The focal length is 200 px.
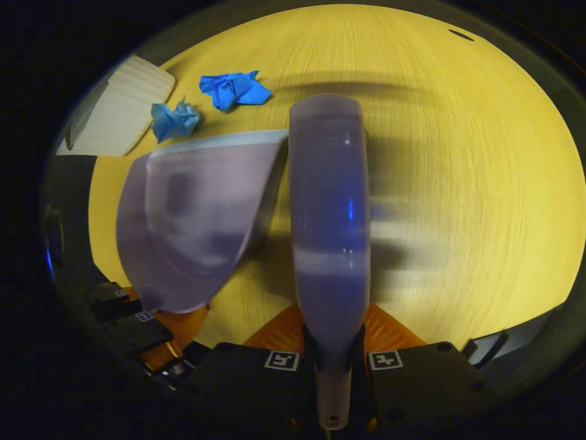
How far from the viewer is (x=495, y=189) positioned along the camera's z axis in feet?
0.286

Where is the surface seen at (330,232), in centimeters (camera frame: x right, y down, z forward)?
(1.5, 0.6, 7.8)

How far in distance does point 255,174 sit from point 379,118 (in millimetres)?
108

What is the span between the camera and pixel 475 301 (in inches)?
3.72

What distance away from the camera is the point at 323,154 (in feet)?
0.249

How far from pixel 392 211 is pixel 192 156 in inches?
7.75

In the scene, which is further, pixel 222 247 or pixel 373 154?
pixel 222 247

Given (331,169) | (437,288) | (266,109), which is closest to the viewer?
(331,169)

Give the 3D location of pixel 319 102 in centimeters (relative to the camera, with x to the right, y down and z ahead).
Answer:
(0.9, -6.2, 7.6)

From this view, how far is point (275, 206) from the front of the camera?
0.148 metres

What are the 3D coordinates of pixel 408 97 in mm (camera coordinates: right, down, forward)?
(85, -114, 107)

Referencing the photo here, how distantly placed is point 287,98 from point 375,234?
148mm

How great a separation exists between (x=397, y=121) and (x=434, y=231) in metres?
0.096

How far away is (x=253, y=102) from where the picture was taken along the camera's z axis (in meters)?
0.149

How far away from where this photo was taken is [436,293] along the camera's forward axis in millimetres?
108

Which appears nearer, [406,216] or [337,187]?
[337,187]

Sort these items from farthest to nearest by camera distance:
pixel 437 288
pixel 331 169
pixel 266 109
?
pixel 266 109 > pixel 437 288 > pixel 331 169

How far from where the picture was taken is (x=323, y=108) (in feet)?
0.248

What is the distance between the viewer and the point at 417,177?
0.111 meters

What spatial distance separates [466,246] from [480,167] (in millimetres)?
71

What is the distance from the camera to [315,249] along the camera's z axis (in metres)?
0.081

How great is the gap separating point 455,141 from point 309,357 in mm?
181

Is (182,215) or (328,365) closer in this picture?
(328,365)
